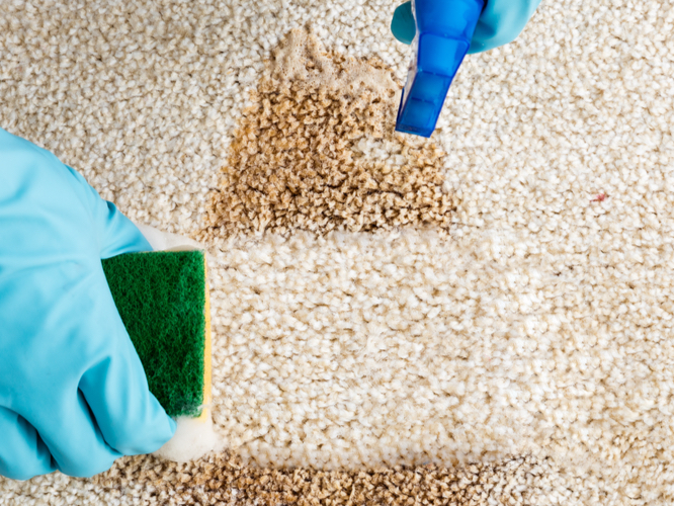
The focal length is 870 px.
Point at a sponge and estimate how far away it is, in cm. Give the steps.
Location: (167, 324)
Opposite edges: (147, 253), (194, 416)
Span in pixels = sqrt((194 - 147)**2 + (416 - 253)**2) = 170 px
Physical span ~ 7.0 cm
Distance from the camera = focal length * physical span / span in pixels = 870 * 7.0 / 170 = 35.8 cm
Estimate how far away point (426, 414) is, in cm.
38.0
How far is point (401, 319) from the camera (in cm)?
38.8
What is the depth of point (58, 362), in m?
0.317
